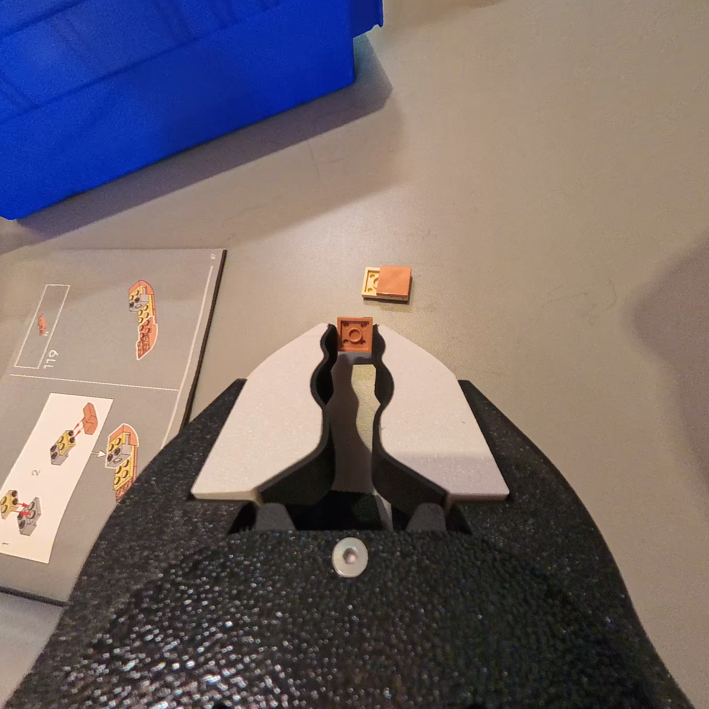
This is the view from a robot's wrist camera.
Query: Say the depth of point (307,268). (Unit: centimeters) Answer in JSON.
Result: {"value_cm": 16.9}
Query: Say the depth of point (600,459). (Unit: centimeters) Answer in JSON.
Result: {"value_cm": 12.3}
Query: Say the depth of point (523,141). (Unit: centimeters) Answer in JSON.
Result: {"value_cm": 16.8}
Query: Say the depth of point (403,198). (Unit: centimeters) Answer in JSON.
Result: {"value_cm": 17.1}
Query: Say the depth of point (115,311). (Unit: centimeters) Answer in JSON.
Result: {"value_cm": 17.9}
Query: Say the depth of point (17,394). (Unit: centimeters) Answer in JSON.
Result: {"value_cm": 17.2}
